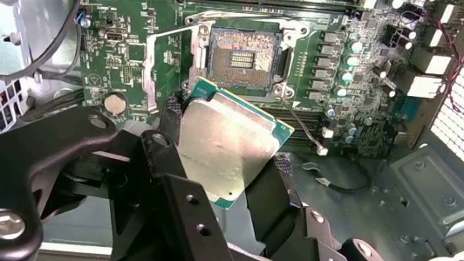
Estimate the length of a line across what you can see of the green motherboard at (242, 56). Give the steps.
Actual size: about 30.2 cm
Edge pixels: (82, 56), (450, 56)
Apparent size = 450 - 82 = 368 px
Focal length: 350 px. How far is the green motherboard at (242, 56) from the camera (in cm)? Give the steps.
Depth = focal length * actual size / apparent size = 350 * 30.2 / 368 = 28.7 cm
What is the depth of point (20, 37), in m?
0.220
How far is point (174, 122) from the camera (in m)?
0.136
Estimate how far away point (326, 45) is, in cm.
28.5
